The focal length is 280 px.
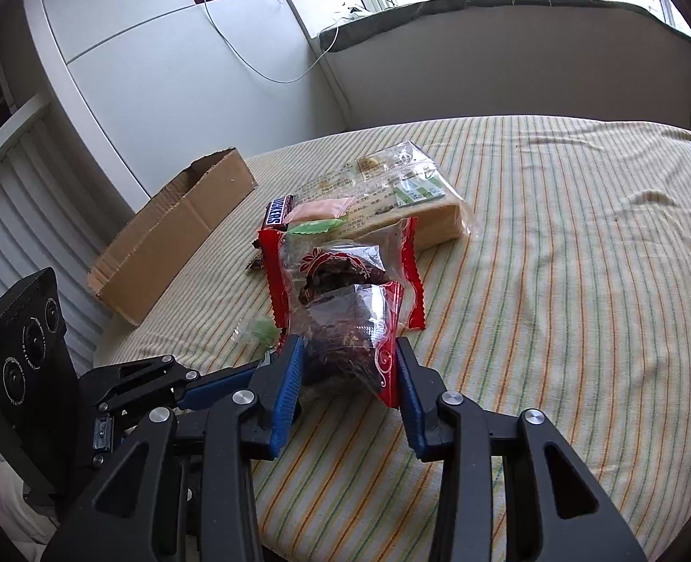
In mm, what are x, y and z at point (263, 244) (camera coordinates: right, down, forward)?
(-44, -19, 147)

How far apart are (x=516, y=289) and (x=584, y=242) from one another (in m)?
0.061

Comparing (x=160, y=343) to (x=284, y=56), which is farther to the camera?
(x=284, y=56)

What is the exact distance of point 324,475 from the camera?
105 millimetres

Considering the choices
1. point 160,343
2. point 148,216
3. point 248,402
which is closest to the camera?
point 248,402

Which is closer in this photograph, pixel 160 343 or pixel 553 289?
pixel 553 289

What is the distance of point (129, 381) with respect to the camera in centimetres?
12.1

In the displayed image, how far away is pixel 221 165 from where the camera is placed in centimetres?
30.5

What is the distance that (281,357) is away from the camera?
10.3 centimetres

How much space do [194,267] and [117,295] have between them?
9.6 centimetres

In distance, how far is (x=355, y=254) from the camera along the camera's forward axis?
131 mm

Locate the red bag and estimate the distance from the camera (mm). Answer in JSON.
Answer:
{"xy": [347, 330], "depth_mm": 111}

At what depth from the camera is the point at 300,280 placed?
13.5cm

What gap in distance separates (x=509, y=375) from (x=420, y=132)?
0.931 ft

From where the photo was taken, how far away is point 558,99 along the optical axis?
426mm

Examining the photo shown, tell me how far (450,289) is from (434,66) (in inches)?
26.73

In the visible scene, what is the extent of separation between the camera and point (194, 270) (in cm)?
27.4

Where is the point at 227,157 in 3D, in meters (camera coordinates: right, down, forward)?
(-0.148, -0.154, 0.310)
